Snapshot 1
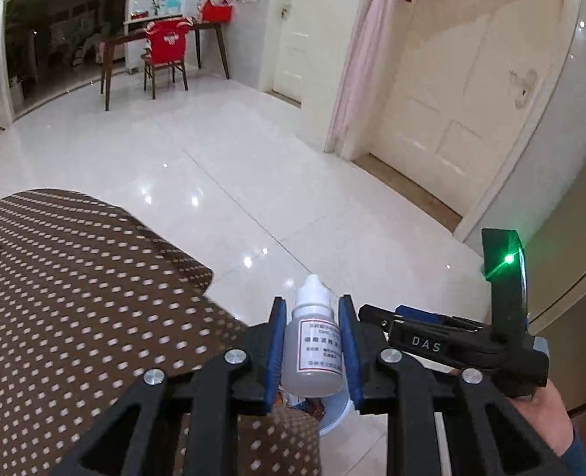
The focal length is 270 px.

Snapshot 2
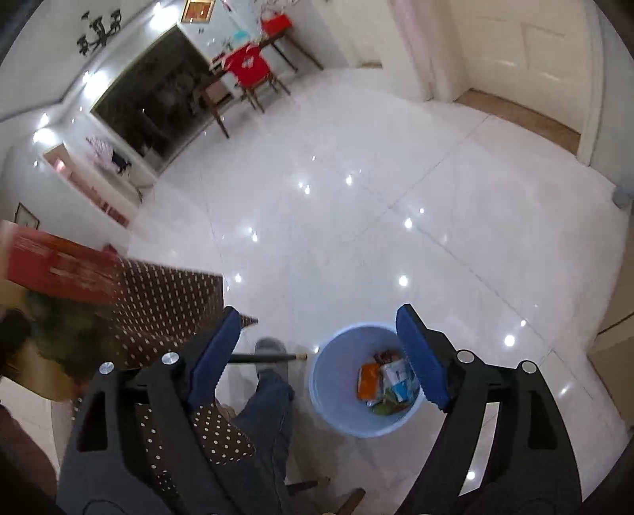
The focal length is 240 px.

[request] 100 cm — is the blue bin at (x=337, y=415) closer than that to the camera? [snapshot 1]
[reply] Yes.
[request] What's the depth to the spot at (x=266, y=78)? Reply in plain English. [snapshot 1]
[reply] Somewhere near 243.6 cm.
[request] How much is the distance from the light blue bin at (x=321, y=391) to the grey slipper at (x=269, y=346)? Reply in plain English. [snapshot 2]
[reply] Straight line: 44.4 cm.
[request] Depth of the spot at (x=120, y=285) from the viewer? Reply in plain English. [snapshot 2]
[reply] It's 24.4 cm away.
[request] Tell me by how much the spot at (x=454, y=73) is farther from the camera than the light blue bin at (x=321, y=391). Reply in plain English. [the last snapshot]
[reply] Estimated 54.5 cm.
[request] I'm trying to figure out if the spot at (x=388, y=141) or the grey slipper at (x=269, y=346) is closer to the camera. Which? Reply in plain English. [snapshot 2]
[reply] Looks like the grey slipper at (x=269, y=346).
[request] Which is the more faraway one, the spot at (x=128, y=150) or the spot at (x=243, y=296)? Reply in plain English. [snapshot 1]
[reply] The spot at (x=128, y=150) sits farther back.
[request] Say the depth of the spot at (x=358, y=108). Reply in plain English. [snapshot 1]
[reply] Close to 143.8 cm.
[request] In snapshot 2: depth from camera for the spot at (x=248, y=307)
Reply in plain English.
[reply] Roughly 105.2 cm.
